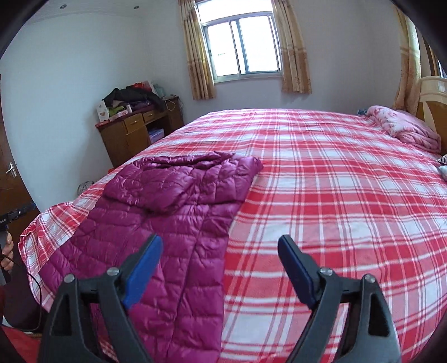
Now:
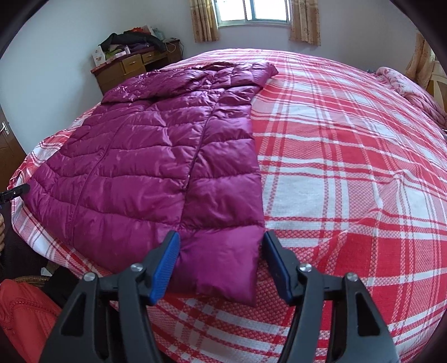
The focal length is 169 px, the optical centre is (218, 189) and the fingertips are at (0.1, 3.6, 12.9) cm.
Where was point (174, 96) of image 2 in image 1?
[165, 214]
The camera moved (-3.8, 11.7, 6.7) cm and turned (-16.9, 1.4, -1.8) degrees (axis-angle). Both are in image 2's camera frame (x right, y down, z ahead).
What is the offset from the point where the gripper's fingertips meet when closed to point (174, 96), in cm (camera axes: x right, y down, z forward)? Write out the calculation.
In image 1: (165, 214)
Lens distortion: too large to triangulate
Depth ≈ 26.6 cm
Right of the camera ≈ -8.0 cm
Down from the camera ≈ -16.8 cm
From the fingertips = (right, down, depth) - fingertips = (-8.0, -16.8, 26.6) - (0.1, 3.6, 12.9) = (-8.1, -20.4, 13.7) cm
Is that point where the fingertips would close? no
